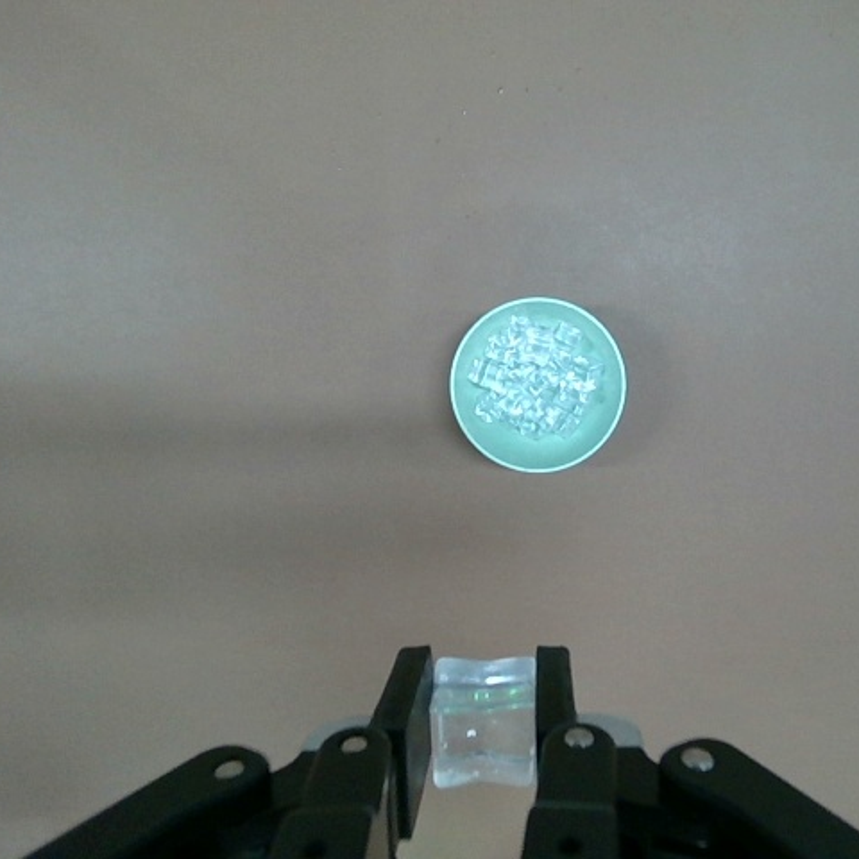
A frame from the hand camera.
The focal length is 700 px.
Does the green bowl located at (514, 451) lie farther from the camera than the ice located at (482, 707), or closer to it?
Farther.
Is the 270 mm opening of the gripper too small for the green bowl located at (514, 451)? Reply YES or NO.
NO.
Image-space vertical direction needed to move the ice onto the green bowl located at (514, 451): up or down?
Up.
